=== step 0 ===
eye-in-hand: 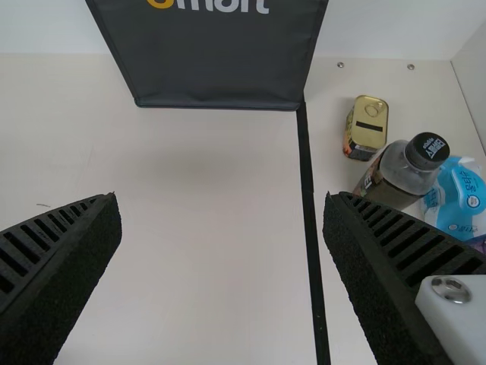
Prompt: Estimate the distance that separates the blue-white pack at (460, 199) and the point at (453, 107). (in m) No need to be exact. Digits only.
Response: 0.24

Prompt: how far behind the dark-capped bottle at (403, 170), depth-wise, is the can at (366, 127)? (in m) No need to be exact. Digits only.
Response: 0.13

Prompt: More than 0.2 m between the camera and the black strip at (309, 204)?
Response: Yes.

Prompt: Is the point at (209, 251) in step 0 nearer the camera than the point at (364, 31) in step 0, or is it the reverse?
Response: point at (209, 251) in step 0

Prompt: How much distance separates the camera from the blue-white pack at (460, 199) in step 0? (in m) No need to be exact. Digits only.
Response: 0.41

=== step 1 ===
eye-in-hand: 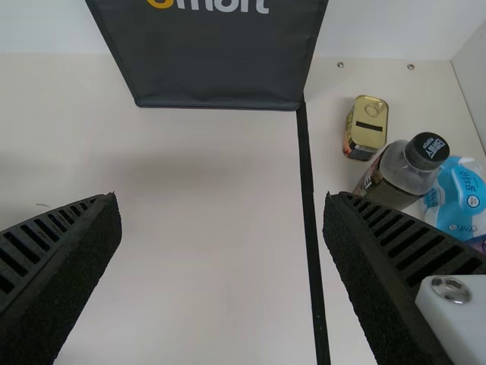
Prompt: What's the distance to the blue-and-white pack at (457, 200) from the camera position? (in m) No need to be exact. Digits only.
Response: 0.41

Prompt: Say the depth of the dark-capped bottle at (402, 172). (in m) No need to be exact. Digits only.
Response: 0.34

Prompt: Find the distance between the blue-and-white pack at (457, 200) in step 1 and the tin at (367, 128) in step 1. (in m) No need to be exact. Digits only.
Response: 0.16

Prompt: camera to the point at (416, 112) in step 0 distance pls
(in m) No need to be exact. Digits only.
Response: 0.55

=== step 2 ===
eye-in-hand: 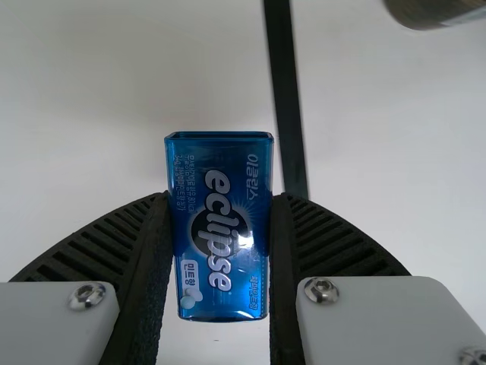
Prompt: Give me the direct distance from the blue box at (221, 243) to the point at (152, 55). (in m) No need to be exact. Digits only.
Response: 0.14

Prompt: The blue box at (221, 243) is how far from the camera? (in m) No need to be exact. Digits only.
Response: 0.11

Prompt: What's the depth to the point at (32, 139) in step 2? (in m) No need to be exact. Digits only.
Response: 0.20

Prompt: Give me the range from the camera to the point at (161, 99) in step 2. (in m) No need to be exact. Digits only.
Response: 0.20

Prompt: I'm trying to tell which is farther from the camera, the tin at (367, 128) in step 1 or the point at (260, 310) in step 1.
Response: tin at (367, 128) in step 1

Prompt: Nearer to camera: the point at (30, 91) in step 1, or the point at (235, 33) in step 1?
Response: point at (235, 33) in step 1

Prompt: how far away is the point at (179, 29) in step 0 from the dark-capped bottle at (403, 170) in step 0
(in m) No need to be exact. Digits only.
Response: 0.34

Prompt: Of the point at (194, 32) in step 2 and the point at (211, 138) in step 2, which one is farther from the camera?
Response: point at (194, 32) in step 2

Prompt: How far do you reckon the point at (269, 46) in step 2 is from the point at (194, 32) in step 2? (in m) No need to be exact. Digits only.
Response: 0.05

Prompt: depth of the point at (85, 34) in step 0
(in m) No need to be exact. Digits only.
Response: 0.56

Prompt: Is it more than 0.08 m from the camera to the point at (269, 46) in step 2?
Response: Yes.

